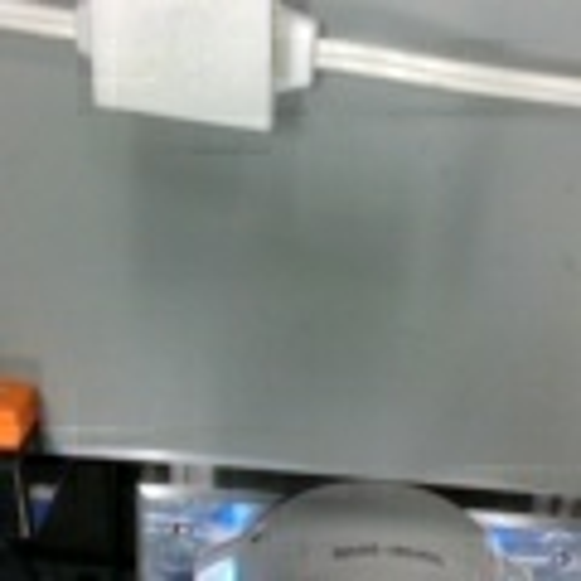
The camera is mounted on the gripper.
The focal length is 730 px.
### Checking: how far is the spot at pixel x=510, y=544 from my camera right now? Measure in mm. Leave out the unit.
398

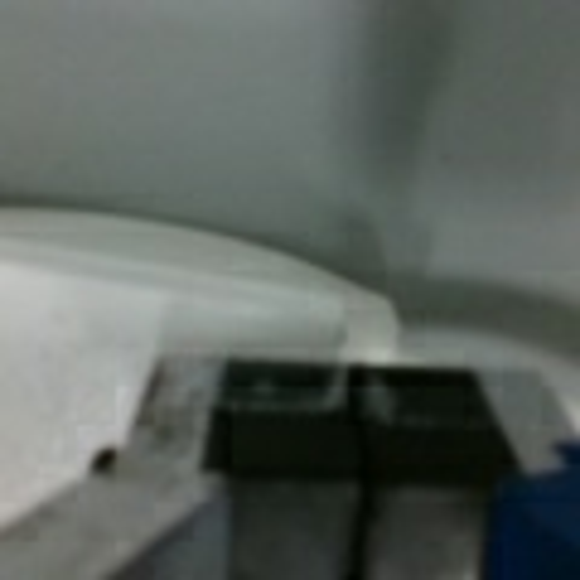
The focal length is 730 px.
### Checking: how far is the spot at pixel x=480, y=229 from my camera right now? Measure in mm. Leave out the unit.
81

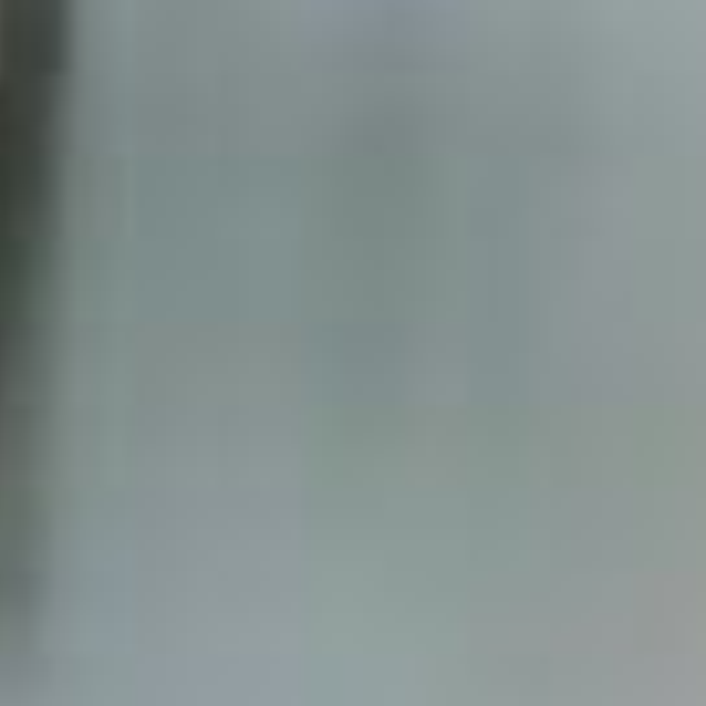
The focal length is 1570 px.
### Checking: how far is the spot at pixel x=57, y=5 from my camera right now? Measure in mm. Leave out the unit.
297

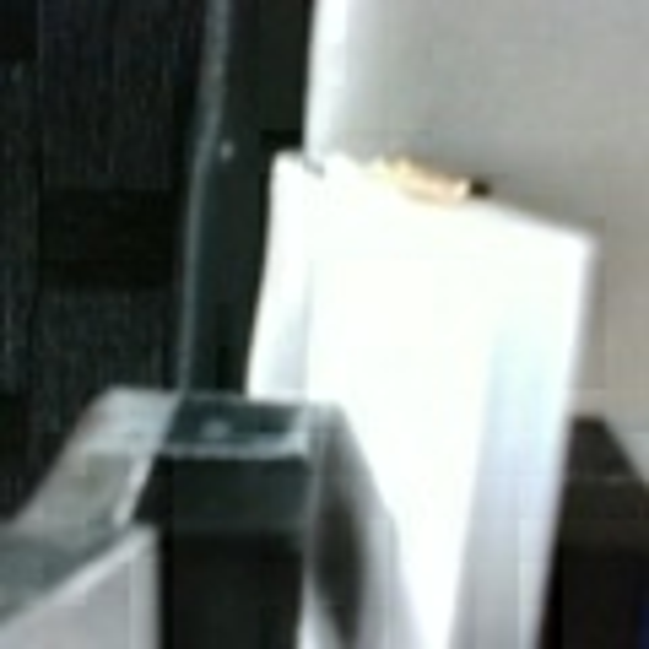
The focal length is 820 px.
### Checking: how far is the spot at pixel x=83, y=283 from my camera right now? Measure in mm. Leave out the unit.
227

